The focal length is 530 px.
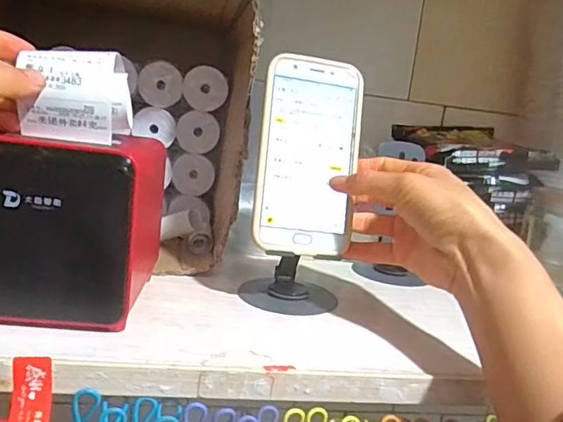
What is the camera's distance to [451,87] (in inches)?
27.92

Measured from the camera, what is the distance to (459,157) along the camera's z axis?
1.887ft

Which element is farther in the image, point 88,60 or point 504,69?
point 504,69

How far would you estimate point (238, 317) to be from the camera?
0.39 meters

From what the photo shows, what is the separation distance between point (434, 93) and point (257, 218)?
421 mm

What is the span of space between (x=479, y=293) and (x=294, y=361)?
11.9 centimetres

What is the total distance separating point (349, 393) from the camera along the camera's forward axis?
322 millimetres

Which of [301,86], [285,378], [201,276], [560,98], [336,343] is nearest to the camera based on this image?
[285,378]

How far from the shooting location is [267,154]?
1.316 feet

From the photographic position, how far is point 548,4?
24.96 inches

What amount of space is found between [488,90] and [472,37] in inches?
2.89

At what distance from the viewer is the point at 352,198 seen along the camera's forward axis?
41.0 centimetres

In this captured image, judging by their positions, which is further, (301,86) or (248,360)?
(301,86)

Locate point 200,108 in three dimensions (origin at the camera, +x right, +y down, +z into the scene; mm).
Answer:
(-83, -106, 553)

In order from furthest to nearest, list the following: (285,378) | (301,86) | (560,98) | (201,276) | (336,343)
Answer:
(560,98) > (201,276) > (301,86) > (336,343) > (285,378)

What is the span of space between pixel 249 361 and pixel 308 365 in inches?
1.43

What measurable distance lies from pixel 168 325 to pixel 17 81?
175mm

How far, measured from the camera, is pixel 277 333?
0.37 metres

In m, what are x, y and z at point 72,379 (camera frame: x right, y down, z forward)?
(-0.115, 0.093, 0.299)

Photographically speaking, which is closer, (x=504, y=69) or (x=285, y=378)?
(x=285, y=378)

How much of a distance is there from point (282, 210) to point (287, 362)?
119 mm

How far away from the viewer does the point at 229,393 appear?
31.3 centimetres

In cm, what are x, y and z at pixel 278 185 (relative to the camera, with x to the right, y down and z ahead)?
(-0.2, -1.9, 40.1)
